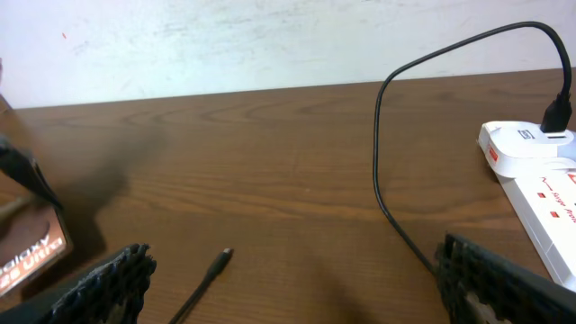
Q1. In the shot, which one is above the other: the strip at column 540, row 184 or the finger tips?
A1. the strip at column 540, row 184

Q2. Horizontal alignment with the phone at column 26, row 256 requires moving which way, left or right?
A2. left

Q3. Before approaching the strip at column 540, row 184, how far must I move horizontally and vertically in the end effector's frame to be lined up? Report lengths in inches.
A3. right: 8.9 in and down: 2.1 in

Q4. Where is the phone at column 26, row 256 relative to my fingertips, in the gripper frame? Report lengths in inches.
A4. left: 10.1 in, down: 5.3 in and forward: 5.8 in

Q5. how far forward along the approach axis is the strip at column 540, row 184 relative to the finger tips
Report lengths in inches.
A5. 6.1 in

